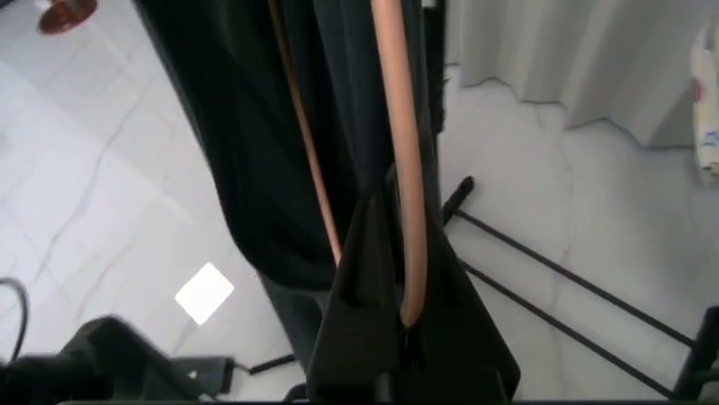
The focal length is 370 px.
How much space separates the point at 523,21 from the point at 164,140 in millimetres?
1470

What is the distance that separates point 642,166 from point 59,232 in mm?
2139

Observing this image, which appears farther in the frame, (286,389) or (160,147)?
(160,147)

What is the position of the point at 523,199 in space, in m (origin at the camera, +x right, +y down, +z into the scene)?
(0.528, -0.012, 1.170)

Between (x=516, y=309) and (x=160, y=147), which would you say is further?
(x=160, y=147)

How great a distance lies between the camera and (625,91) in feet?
3.660

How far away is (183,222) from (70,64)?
1492 mm

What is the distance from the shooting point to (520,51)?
4.054 ft

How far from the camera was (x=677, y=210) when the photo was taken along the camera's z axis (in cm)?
105.8

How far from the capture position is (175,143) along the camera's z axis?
5.083 ft

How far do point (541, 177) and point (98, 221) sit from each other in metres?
1.659

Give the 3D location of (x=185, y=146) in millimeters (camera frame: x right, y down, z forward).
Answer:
(-737, -241, 1532)

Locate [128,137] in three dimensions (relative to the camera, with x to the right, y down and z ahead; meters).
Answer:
(-1.050, -0.298, 1.630)

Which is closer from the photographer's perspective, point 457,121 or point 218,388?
point 218,388

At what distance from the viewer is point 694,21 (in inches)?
34.07

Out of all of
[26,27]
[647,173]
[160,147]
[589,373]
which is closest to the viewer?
[589,373]

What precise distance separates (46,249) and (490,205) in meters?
1.684

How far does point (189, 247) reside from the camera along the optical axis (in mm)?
1289

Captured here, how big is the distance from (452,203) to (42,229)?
1.626m

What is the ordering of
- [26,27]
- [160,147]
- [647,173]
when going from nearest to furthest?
1. [647,173]
2. [160,147]
3. [26,27]

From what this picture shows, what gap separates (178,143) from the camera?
154.6 centimetres

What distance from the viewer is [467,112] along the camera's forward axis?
1371mm

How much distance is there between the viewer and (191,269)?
1.246 metres
